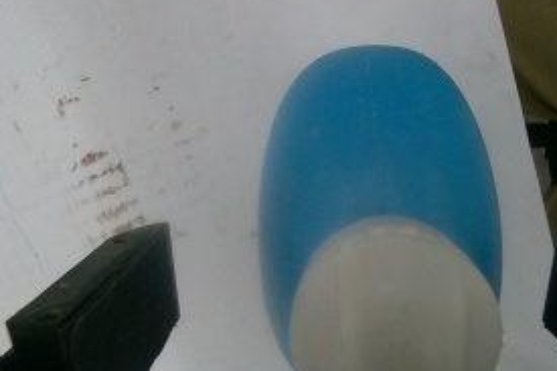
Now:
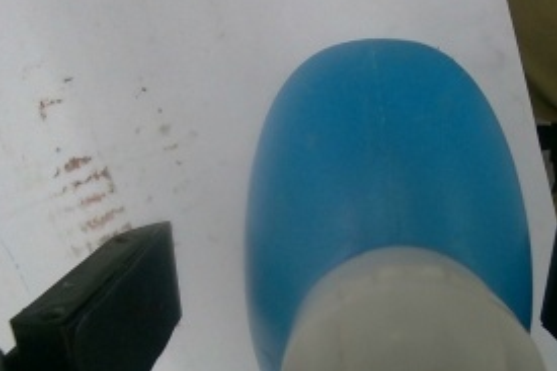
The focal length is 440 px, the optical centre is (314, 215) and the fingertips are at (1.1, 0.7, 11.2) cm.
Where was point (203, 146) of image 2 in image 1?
[212, 142]
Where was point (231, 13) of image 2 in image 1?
[239, 17]
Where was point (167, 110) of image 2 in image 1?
[178, 108]
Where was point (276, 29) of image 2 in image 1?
[281, 33]
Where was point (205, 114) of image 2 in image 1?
[214, 111]
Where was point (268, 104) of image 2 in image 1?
[277, 102]
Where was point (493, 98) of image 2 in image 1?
[475, 97]
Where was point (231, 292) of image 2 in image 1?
[239, 280]
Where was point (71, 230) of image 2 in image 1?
[87, 220]
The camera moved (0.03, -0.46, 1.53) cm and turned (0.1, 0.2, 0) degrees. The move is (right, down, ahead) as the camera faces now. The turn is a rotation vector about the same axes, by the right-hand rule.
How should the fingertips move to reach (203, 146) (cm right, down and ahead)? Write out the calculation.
Same point in image 1: (212, 142)
Lens distortion: small
Without the rotation = (212, 142) rotated by (-0.1, -0.2, 0) degrees = (210, 143)
Disparity in x = 210 - 203 = 7 px, too small to triangulate
Estimated depth ≈ 24.4 cm
Right of the camera = (x - centre x) · depth / focal length = (203 - 314) · 24.4 / 440 = -6.2 cm
Down from the camera = (y - centre y) · depth / focal length = (146 - 215) · 24.4 / 440 = -3.8 cm
From the fingertips = (right, down, depth) - fingertips = (-6.2, -3.8, 24.4) - (1.1, 0.7, 11.2) = (-7.3, -4.5, 13.2) cm
Would closing now pinch that exact spot? no
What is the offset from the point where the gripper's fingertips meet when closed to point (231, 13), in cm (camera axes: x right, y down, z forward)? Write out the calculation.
Same point in image 1: (239, 17)
Lens distortion: small
Without the rotation = (239, 17) rotated by (-0.1, -0.2, 0) degrees = (237, 18)
Disparity in x = 237 - 231 = 6 px, too small to triangulate
Estimated depth ≈ 23.0 cm
Right of the camera = (x - centre x) · depth / focal length = (231 - 314) · 23.0 / 440 = -4.3 cm
Down from the camera = (y - centre y) · depth / focal length = (13 - 215) · 23.0 / 440 = -10.6 cm
From the fingertips = (right, down, depth) - fingertips = (-4.3, -10.6, 23.0) - (1.1, 0.7, 11.2) = (-5.4, -11.3, 11.8) cm
Would closing now pinch that exact spot? no
